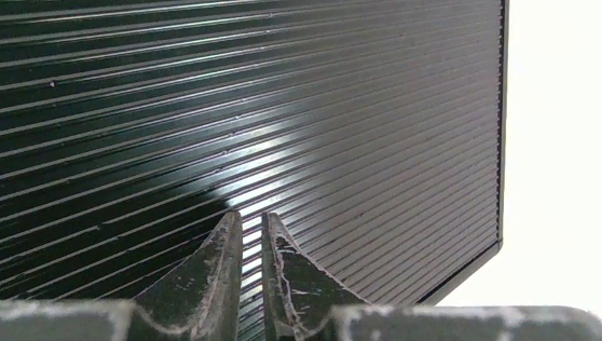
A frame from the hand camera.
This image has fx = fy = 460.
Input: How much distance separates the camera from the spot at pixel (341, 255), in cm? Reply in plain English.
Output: From where the picture was taken, the spot at pixel (341, 255) is about 20.0 cm away.
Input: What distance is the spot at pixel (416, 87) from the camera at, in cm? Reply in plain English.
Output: Relative to the camera, the spot at pixel (416, 87) sits at a depth of 22.1 cm.
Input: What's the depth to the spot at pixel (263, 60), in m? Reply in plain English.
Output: The camera is separated from the spot at pixel (263, 60) by 0.153 m.
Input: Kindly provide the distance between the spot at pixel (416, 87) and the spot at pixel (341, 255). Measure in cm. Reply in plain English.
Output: The segment joining the spot at pixel (416, 87) and the spot at pixel (341, 255) has a length of 8.5 cm.
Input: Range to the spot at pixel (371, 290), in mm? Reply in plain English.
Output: The spot at pixel (371, 290) has a depth from the camera of 219 mm.
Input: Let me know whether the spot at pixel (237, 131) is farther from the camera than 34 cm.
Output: No
